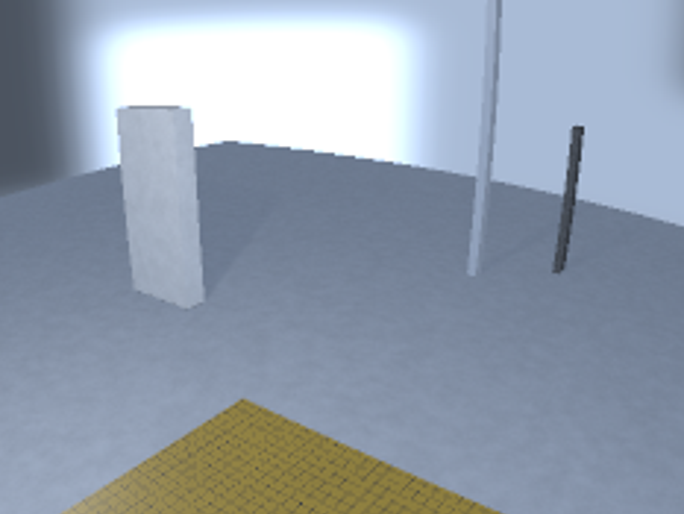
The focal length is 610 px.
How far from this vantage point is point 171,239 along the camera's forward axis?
2263 mm

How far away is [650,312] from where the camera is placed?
97.69 inches

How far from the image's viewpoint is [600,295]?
8.639 feet

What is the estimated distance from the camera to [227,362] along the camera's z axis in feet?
6.411

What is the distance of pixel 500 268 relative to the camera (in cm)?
287.3
